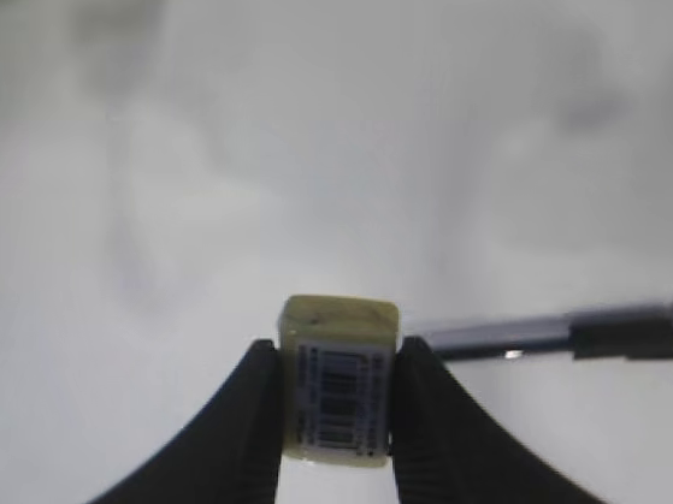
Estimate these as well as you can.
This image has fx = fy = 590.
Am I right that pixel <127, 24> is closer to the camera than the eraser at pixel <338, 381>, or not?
No.
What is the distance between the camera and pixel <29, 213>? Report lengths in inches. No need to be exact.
It's 9 in away.
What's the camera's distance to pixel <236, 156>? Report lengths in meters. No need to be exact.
0.20 m, roughly.
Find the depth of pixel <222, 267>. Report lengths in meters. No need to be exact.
It's about 0.21 m away.
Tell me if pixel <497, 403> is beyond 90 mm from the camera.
Yes.
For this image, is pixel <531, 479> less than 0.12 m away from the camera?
Yes.
